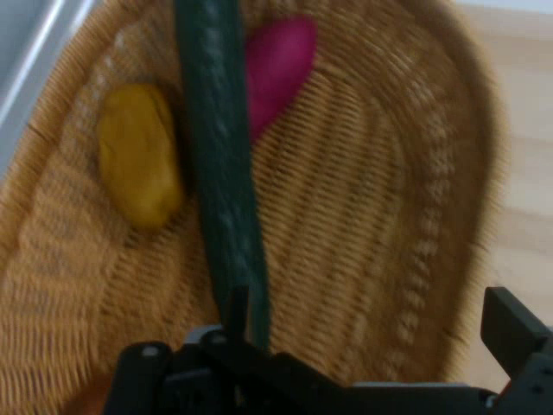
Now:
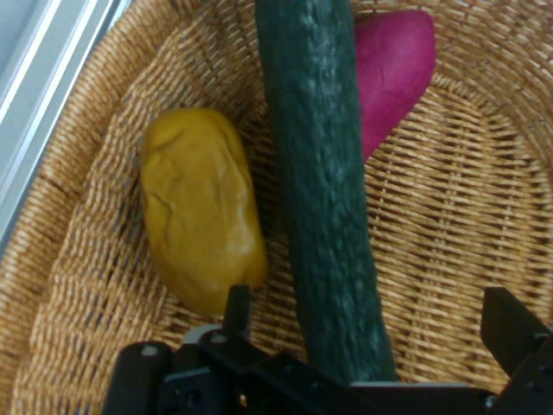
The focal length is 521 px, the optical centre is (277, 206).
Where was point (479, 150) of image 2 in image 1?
[354, 123]
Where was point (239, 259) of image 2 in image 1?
[161, 190]
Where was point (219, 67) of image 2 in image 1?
[165, 53]
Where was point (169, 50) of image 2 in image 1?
[122, 39]
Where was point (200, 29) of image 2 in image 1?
[147, 24]
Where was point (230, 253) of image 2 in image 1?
[154, 186]
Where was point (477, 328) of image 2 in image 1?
[336, 250]
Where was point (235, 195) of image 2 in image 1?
[160, 145]
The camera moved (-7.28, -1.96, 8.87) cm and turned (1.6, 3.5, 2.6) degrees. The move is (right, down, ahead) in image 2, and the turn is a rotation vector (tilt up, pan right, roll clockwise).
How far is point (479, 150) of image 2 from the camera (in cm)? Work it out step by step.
In image 1: (354, 123)
Lens distortion: small
Without the rotation = (354, 123) rotated by (-1.6, -3.5, -2.6) degrees = (318, 136)
Shift in x = 318 - 479 = -161 px
Pixels from centre = 318 - 277 = 41 px
Depth = (focal length * move right - pixels from centre * move ahead) / shift = (521 * (-7.28) - 41 * 8.87) / (-161) = (-3792.88 - 363.67) / (-161) = -4156.55 / (-161) = 25.8 cm
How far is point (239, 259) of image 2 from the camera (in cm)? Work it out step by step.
In image 1: (161, 190)
Lens distortion: small
Without the rotation = (161, 190) rotated by (-1.6, -3.5, -2.6) degrees = (127, 211)
Shift in x = 127 - 239 = -112 px
Pixels from centre = 127 - 277 = -150 px
Depth = (focal length * move right - pixels from centre * move ahead) / shift = (521 * (-7.28) - (-150) * 8.87) / (-112) = (-3792.88 - (-1330.5)) / (-112) = -2462.38 / (-112) = 22.0 cm
